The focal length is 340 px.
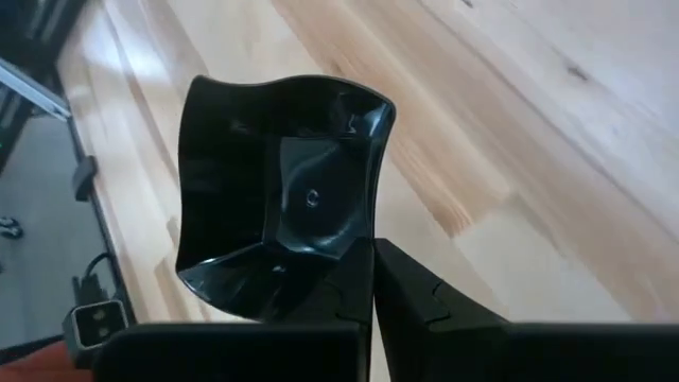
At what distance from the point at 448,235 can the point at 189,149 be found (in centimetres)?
14.4

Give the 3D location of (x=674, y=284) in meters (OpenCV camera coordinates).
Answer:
(0.145, 0.040, 0.147)

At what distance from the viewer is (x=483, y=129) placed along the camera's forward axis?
19.3cm

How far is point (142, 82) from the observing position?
38.9 cm

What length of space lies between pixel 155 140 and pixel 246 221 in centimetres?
28.9

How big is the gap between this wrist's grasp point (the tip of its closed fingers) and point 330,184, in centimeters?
2.7

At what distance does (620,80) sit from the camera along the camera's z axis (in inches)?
6.35

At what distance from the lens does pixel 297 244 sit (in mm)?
129

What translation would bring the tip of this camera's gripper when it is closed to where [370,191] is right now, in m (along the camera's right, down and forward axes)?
(0.001, -0.018, 0.007)

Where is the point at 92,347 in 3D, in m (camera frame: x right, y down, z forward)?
(-0.228, 0.146, 0.319)

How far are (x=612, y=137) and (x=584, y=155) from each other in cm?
1.4

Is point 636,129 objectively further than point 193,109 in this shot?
Yes

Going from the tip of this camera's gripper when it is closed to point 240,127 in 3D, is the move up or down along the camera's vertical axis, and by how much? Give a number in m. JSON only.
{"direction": "up", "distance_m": 0.042}

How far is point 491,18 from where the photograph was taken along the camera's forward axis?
194 millimetres

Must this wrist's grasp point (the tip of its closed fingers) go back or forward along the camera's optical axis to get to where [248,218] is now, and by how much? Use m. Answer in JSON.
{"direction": "forward", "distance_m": 0.024}

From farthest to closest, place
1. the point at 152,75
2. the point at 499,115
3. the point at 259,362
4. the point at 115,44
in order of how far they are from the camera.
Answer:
1. the point at 115,44
2. the point at 152,75
3. the point at 499,115
4. the point at 259,362

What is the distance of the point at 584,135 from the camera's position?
6.59 inches

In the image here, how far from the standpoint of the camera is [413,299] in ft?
0.220

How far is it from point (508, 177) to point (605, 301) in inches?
2.83

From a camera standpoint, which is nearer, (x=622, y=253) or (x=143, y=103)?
(x=622, y=253)

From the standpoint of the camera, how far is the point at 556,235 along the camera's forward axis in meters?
0.170

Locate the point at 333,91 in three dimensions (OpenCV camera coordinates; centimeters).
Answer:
(-0.1, -3.2, 11.2)

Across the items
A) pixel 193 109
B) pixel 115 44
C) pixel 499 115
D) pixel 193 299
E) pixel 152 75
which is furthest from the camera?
pixel 115 44

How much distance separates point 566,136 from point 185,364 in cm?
19.3

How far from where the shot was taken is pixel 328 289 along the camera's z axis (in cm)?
7.1

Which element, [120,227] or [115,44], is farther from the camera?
[115,44]

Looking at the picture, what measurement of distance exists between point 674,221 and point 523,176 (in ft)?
0.201
